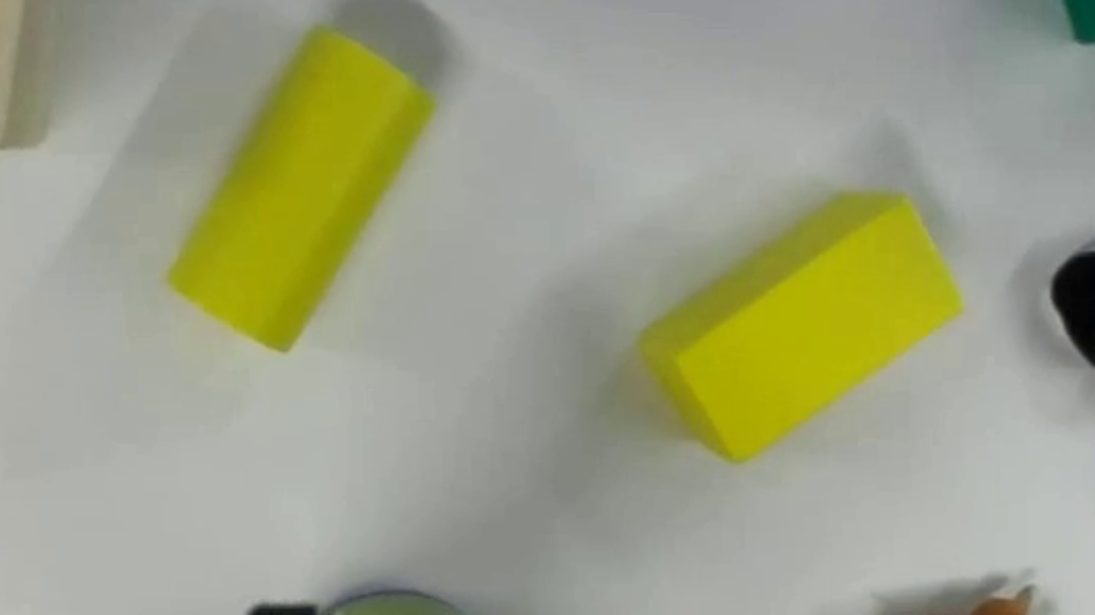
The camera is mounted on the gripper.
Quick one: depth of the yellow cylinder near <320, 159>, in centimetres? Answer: I'd estimate 28.8cm.
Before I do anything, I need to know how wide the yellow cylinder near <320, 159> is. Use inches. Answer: roughly 1.1in
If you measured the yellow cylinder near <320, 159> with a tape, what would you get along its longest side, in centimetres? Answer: It measures roughly 5.8cm.
